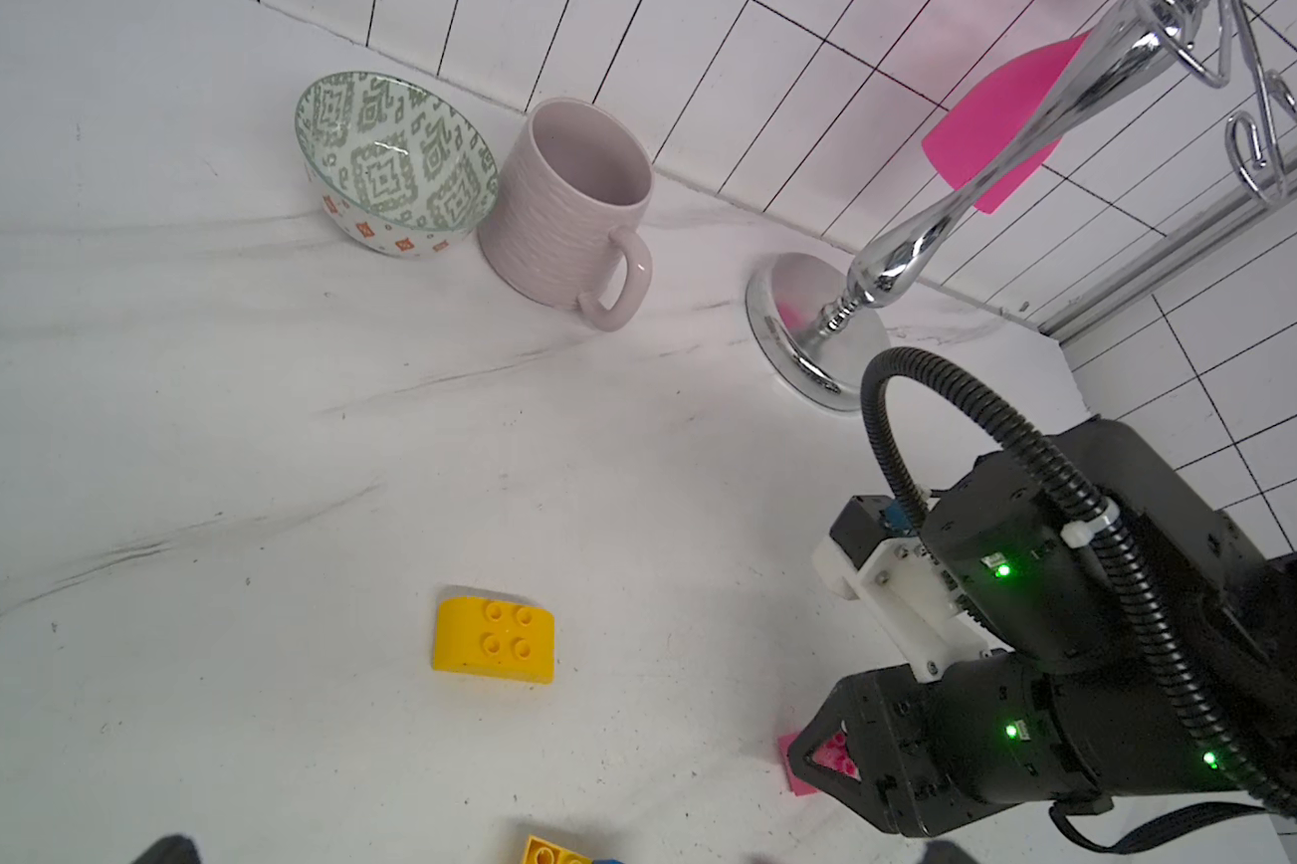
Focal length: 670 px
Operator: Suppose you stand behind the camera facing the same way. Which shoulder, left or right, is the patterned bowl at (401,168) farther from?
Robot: right
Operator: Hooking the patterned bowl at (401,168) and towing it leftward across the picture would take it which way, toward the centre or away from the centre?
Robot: away from the centre
